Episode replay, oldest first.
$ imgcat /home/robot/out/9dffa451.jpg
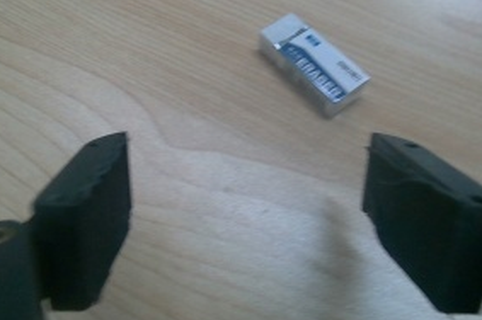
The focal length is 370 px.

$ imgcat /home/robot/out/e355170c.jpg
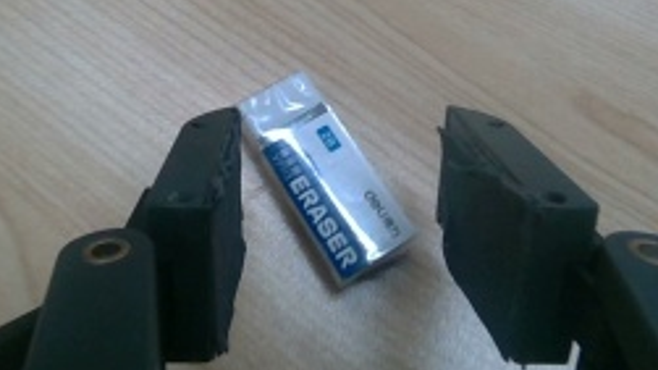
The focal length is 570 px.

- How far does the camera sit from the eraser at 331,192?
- Somewhere near 11.3 centimeters.
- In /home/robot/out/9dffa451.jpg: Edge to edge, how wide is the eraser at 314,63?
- Around 1.9 centimeters, I'd say.
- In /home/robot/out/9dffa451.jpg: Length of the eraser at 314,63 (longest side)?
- It comes to about 4.4 centimeters.
